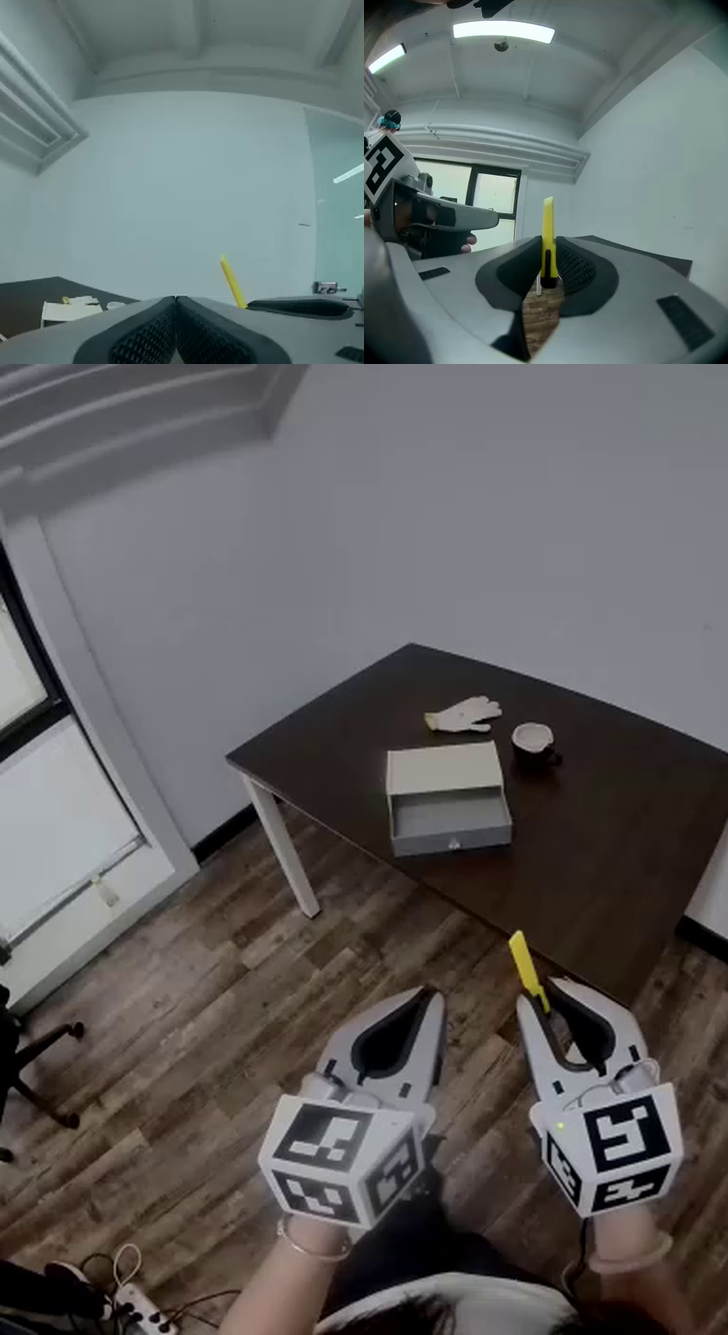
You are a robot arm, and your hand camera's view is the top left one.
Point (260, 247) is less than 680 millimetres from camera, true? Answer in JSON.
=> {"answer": false}
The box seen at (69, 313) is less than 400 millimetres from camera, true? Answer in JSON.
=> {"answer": false}
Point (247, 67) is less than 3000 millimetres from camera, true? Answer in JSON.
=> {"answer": true}
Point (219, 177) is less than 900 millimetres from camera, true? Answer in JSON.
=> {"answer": false}
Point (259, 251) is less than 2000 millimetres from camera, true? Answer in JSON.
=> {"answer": true}
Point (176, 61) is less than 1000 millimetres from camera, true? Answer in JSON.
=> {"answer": false}
